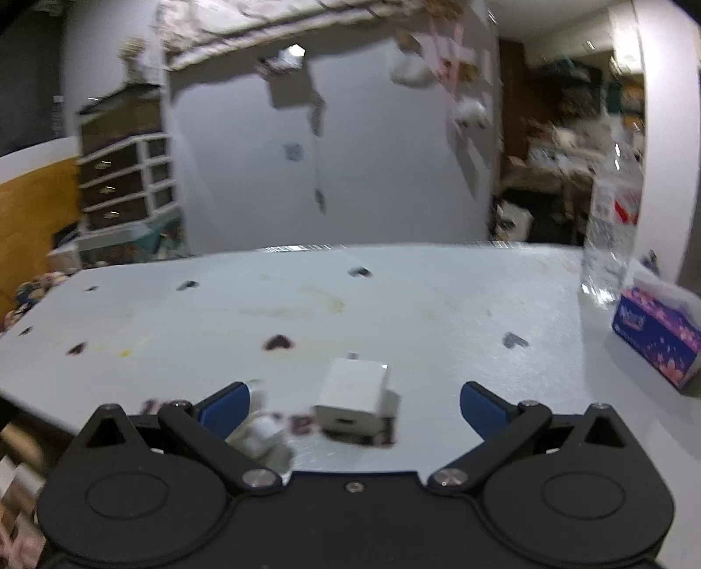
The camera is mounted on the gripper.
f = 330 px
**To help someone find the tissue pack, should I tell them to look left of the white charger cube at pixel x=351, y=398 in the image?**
No.

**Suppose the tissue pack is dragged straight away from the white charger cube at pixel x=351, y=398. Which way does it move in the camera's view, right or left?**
Right.

